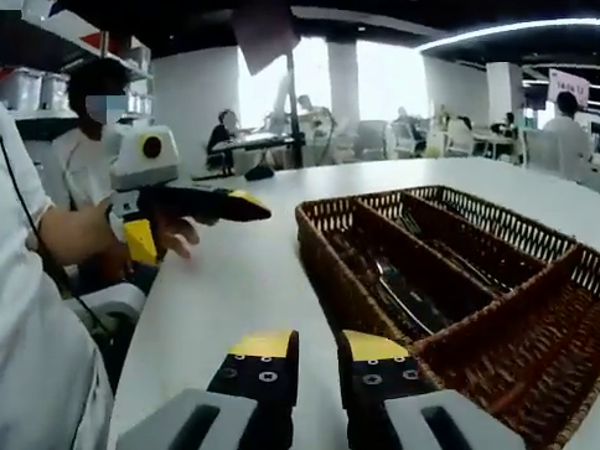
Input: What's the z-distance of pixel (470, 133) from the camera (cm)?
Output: 288.9
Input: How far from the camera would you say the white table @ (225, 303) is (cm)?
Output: 23.8
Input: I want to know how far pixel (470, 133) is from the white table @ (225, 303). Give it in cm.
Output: 380.8
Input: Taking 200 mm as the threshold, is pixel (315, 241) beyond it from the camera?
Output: yes
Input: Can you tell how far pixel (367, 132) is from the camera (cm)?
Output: 331.3
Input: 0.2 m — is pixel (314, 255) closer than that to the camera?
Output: no
